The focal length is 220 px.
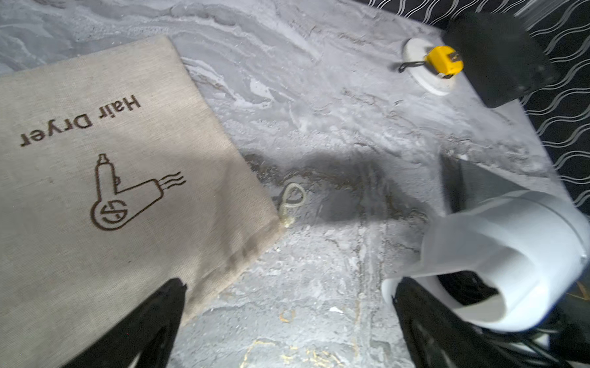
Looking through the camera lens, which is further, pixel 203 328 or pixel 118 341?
pixel 203 328

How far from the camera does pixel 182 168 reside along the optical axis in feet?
0.699

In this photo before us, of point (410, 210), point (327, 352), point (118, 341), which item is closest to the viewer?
point (118, 341)

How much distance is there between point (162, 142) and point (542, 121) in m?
0.809

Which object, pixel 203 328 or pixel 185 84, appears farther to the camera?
pixel 185 84

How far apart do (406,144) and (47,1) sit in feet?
1.499

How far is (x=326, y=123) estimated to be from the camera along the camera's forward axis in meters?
0.292

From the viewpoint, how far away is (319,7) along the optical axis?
0.363 m

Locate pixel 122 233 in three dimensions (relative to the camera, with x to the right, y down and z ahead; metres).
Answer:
(-0.141, 0.037, 0.183)

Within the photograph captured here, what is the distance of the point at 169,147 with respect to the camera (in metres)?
0.214

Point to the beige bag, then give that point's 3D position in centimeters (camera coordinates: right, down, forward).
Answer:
(83,186), at (-17.4, 0.2, 18.1)

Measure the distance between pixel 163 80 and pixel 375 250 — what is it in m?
0.294

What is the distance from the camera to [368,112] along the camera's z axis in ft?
1.073

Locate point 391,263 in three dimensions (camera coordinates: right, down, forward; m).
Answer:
(0.112, 0.085, 0.265)

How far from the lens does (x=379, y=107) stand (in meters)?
0.340

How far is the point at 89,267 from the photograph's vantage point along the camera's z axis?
17.0cm

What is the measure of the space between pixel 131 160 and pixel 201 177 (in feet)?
0.201

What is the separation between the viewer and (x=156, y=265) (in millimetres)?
185
